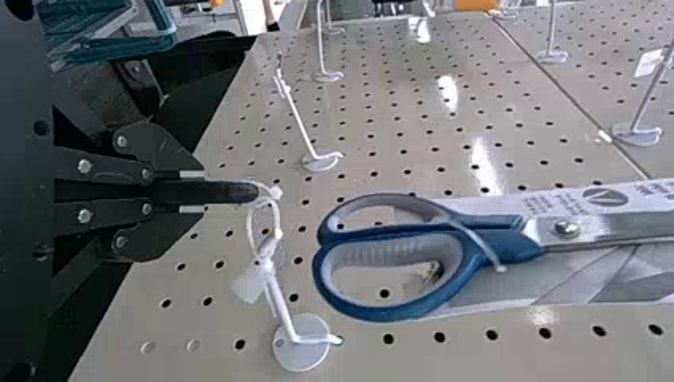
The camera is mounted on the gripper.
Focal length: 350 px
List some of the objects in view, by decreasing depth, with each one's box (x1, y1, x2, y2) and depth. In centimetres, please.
- white metal hook: [313, 0, 343, 83]; 45.3 cm
- white metal hook: [536, 0, 569, 64]; 43.2 cm
- white metal hook: [273, 59, 343, 172]; 32.1 cm
- white metal hook: [612, 40, 674, 146]; 30.5 cm
- white metal hook: [232, 196, 343, 372]; 19.7 cm
- blue handled scissors: [312, 194, 674, 322]; 13.5 cm

